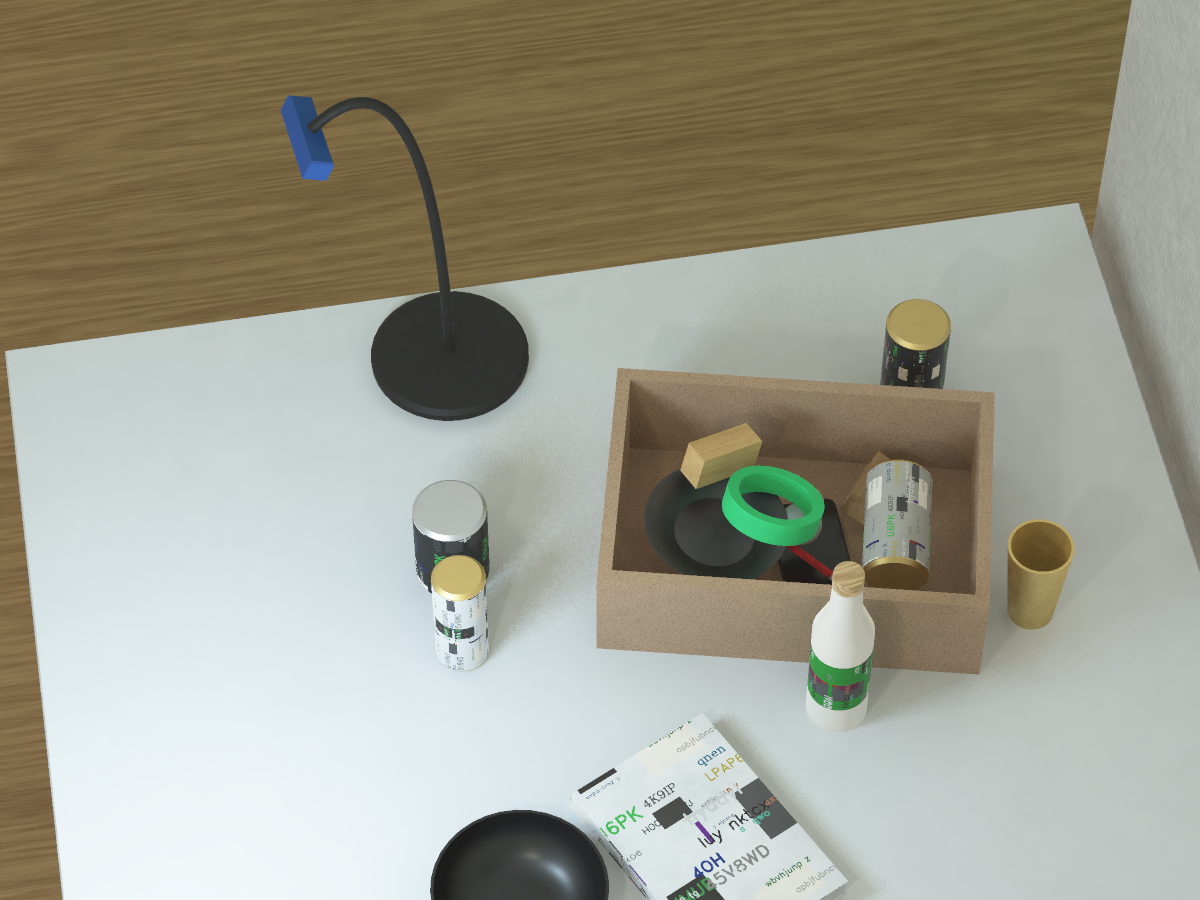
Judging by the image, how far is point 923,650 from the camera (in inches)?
144.17

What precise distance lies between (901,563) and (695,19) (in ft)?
5.983

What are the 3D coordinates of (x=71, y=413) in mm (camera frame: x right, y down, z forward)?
(-550, -38, 3878)

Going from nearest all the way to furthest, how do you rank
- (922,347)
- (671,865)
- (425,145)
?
(671,865) < (922,347) < (425,145)

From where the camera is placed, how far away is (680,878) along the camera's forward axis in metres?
3.526

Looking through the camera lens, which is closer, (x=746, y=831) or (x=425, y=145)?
(x=746, y=831)

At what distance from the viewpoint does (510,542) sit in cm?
378.2

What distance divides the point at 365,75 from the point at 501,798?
1.870m

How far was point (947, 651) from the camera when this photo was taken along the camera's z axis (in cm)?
366.0

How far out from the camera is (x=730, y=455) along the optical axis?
3.694m

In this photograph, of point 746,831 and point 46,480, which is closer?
point 746,831

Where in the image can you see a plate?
[706, 531]

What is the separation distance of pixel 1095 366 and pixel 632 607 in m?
0.609

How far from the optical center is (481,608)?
3616 mm

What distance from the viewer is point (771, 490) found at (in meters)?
3.713

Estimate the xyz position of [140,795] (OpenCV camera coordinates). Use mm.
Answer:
(-445, 334, 3607)

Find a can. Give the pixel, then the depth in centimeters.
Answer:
[449,526], 365.9 centimeters

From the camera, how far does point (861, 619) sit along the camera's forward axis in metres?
3.522

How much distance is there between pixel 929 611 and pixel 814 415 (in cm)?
27.6
